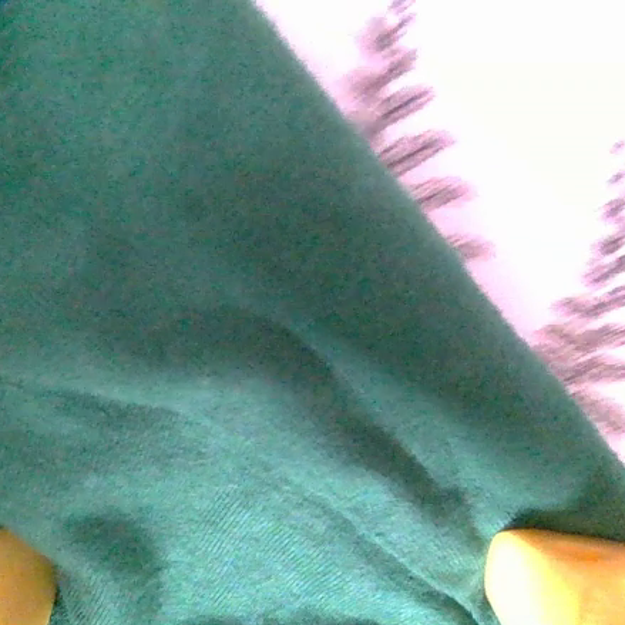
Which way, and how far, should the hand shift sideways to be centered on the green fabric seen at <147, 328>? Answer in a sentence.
The lateral move that lines the hand up with the green fabric seen at <147, 328> is 19 millimetres to the left.

